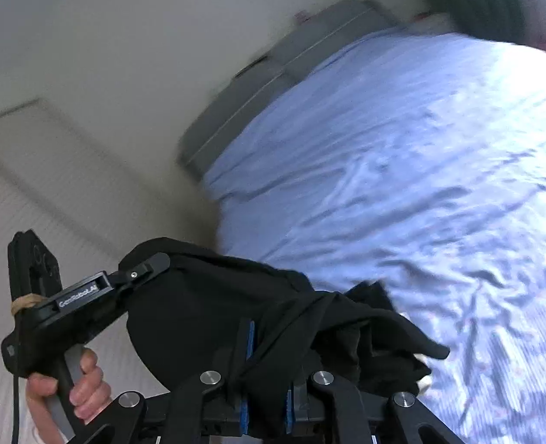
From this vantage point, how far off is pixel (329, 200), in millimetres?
around 775 mm

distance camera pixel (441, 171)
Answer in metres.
around 0.54 m

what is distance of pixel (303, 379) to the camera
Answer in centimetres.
around 7 cm

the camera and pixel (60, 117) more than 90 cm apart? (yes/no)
yes

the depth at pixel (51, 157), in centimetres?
around 132 cm

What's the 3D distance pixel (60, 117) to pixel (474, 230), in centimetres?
around 261 cm

